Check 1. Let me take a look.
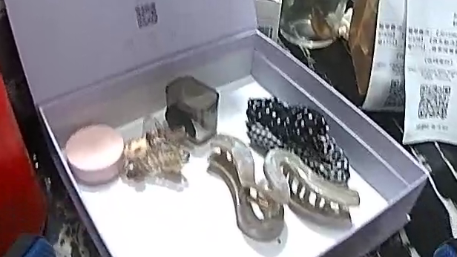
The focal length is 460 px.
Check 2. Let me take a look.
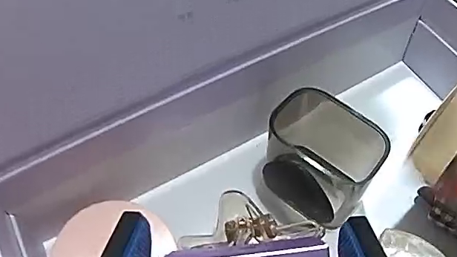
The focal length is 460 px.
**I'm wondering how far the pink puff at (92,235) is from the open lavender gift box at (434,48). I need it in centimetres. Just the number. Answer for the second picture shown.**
18.6

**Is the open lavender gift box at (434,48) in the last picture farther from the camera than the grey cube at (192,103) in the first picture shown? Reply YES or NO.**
NO.

